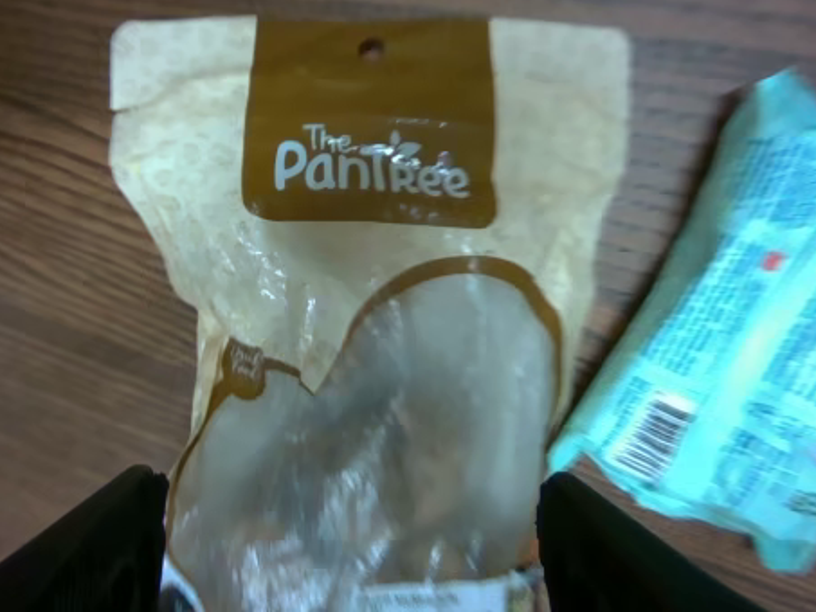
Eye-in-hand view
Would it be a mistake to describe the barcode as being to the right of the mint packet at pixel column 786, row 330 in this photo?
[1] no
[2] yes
2

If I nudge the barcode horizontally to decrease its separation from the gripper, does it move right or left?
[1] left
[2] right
1

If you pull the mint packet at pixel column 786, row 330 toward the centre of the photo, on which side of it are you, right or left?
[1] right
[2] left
2

